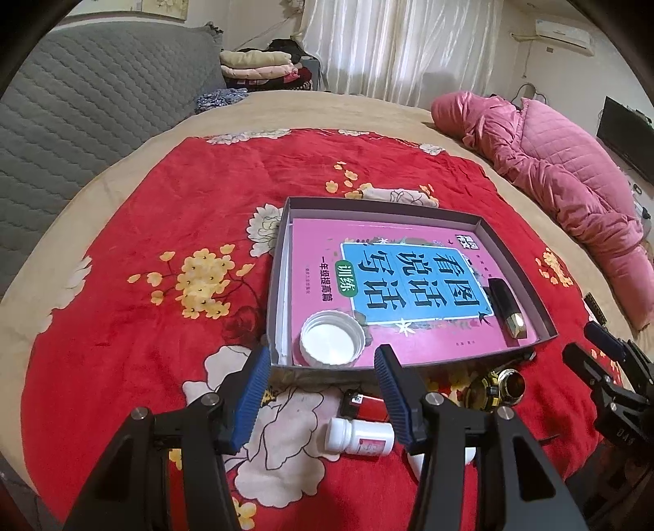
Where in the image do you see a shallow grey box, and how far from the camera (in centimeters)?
(282,245), 25.7 centimeters

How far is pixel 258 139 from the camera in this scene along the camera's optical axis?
19.85 inches

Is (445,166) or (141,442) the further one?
(445,166)

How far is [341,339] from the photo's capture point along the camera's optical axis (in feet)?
0.657

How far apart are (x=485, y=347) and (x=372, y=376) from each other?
0.435 ft

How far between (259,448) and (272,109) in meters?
1.075

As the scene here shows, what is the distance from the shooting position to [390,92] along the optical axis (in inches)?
80.47

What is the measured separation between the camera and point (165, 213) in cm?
30.0

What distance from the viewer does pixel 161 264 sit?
0.232m

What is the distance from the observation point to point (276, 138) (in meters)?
0.517

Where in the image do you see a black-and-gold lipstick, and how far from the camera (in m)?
(507, 306), 0.227 m

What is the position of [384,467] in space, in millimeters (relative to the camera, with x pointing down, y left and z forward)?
(135, -44, 147)

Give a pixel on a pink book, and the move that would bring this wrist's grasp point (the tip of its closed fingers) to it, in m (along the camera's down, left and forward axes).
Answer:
(393,269), offset (-0.052, -0.077, 0.142)

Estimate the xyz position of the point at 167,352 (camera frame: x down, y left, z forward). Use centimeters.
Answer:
(5.8, 13.5, 18.1)

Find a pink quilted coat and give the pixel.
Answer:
(563,171)

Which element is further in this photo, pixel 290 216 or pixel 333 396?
pixel 290 216

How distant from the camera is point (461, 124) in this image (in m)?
0.757

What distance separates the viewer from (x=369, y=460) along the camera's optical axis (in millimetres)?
151

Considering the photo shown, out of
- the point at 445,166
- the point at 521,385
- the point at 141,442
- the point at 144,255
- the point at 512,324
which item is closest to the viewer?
the point at 141,442

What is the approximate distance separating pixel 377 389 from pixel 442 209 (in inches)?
10.72

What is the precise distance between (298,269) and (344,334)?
9.3cm

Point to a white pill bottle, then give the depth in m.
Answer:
(361, 437), 0.147 m

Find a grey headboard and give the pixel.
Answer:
[95, 106]
